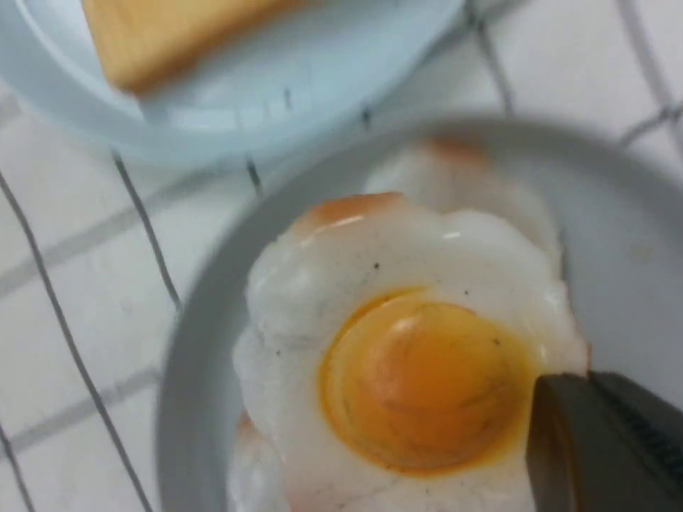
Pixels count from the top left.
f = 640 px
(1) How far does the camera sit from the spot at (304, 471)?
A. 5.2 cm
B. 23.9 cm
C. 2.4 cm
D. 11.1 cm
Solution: D
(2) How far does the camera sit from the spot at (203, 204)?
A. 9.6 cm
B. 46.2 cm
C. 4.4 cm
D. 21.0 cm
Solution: D
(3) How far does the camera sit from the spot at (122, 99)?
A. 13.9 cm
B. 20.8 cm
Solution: B
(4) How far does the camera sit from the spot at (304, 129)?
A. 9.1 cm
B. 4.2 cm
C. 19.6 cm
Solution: C
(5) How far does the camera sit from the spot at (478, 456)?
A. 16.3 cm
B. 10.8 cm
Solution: B
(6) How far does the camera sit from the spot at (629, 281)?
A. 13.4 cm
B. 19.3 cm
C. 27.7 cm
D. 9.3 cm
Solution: B
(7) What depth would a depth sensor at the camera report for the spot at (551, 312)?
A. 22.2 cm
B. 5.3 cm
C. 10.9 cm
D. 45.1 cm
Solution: C
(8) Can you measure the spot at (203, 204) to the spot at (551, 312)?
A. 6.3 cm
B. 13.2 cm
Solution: B
